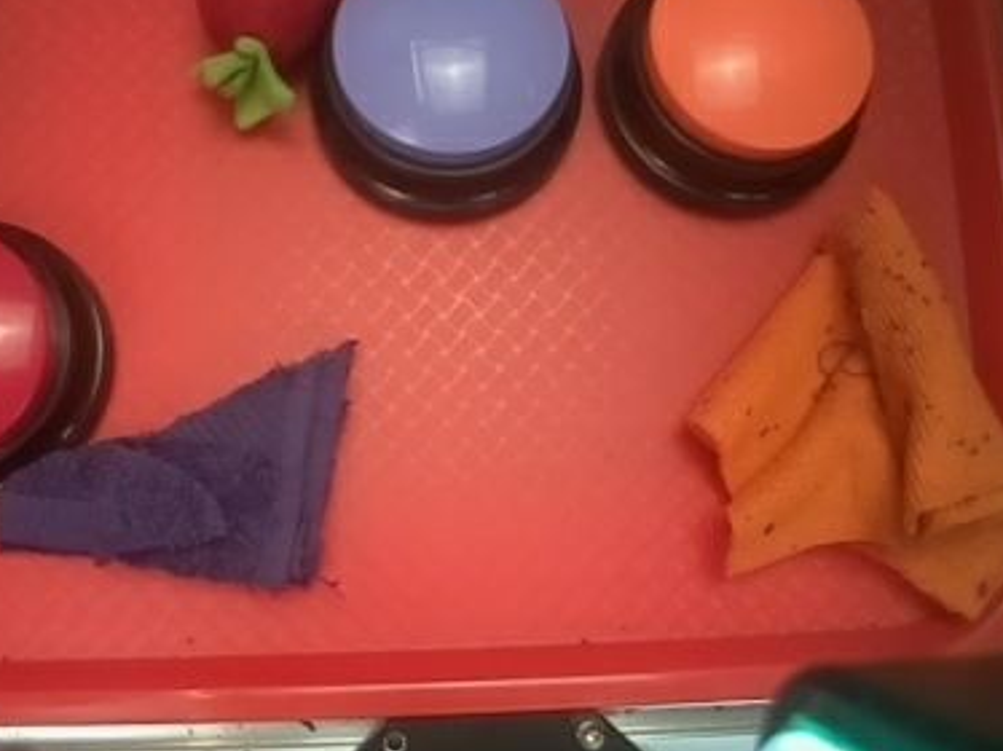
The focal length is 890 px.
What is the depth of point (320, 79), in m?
0.28
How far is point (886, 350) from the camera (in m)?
0.27
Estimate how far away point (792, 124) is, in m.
0.26
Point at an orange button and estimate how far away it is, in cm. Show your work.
Position in the image: (754, 65)
Edges: (651, 13), (867, 85)
Apparent span = sqrt((867 - 651)**2 + (85 - 13)**2) = 228 px
True span ~ 7.0 cm
Distance = focal length * true span / apparent span = 890 * 7.0 / 228 = 27.3 cm
